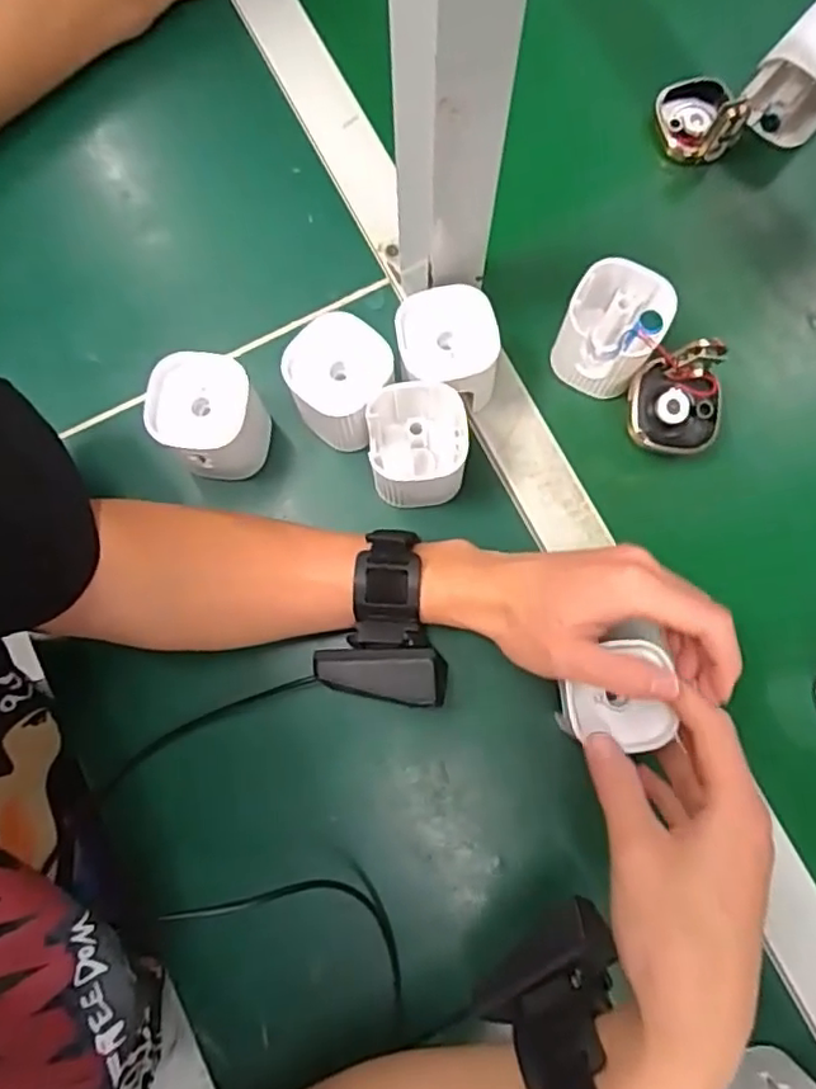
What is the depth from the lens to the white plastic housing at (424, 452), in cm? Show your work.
Opposite edges: (417, 381), (417, 508)
Real size across the line of sight ≈ 7.4 cm
Apparent size = 508 − 381 = 127 px
Focal length ≈ 720 px
Depth = focal length × real size / apparent size = 720 × 7.4 / 127 = 42.0 cm
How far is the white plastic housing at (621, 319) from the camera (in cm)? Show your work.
Opposite edges: (644, 266), (580, 392)
Real size across the line of sight ≈ 8.4 cm
Apparent size = √((644 − 580)² + (392 − 266)²) = 141 px
Depth = focal length × real size / apparent size = 720 × 8.4 / 141 = 42.9 cm
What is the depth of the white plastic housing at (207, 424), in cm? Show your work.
Opposite edges: (142, 417), (270, 417)
Real size across the line of sight ≈ 7.5 cm
Apparent size = 270 − 142 = 128 px
Depth = focal length × real size / apparent size = 720 × 7.5 / 128 = 42.2 cm
